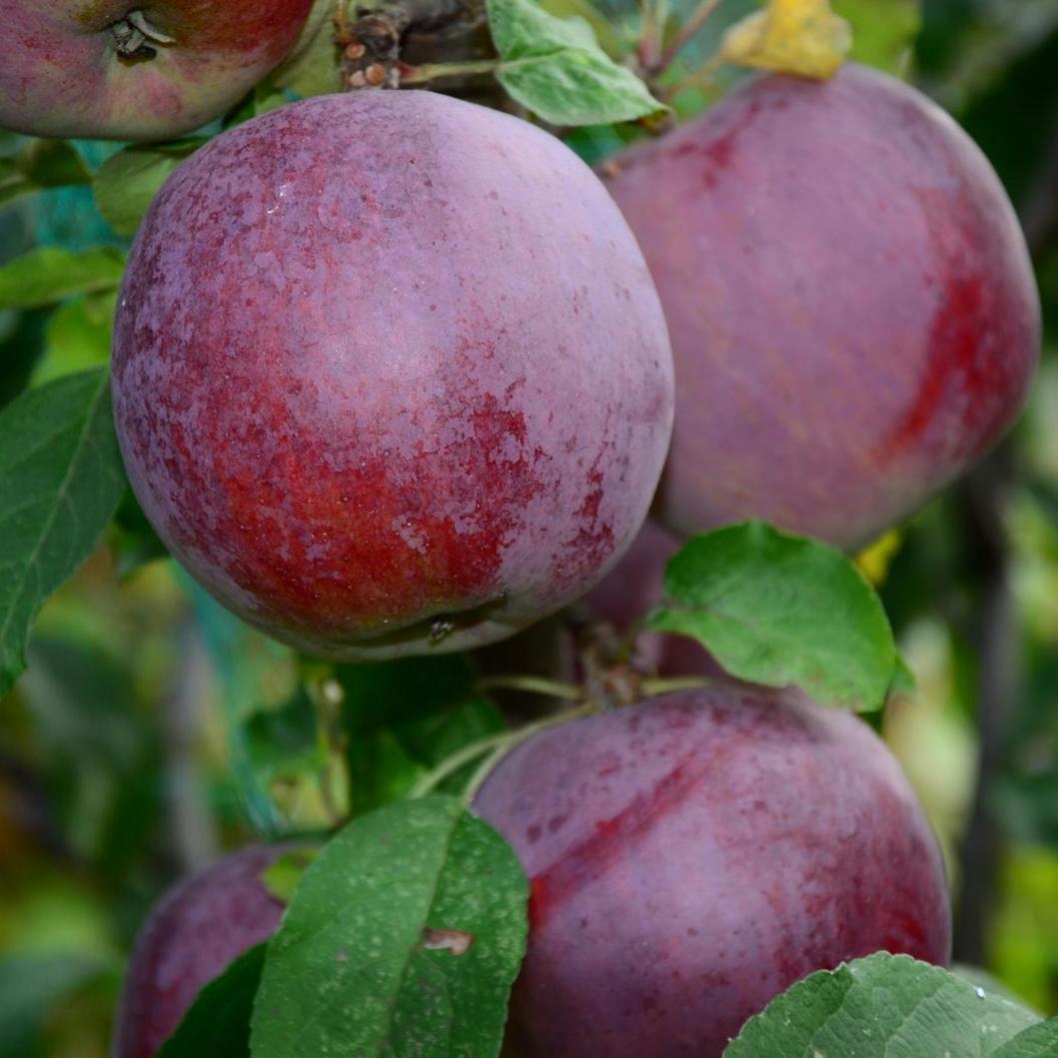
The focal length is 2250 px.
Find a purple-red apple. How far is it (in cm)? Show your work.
Pixel: (393, 372)
Edge pixels: (240, 126), (540, 616)
Size in pixels = sqrt((540 - 240)**2 + (616 - 126)**2) = 575 px
Real size ~ 7.5 cm
Depth = focal length * real size / size in pixels = 2250 * 7.5 / 575 = 29.3 cm
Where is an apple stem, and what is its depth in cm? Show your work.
Pixel: (494, 752)
Edge pixels: (409, 794), (592, 701)
Size in pixels = sqrt((592 - 409)**2 + (794 - 701)**2) = 205 px
Real size ~ 3.2 cm
Depth = focal length * real size / size in pixels = 2250 * 3.2 / 205 = 35.1 cm
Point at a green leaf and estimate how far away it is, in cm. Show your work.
Pixel: (781, 614)
Edge pixels: (670, 561), (893, 667)
Size in pixels = sqrt((893 - 670)**2 + (667 - 561)**2) = 247 px
Real size ~ 3.7 cm
Depth = focal length * real size / size in pixels = 2250 * 3.7 / 247 = 33.7 cm
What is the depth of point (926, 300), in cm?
36.1
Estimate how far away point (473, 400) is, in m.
0.290
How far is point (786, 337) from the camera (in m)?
0.361
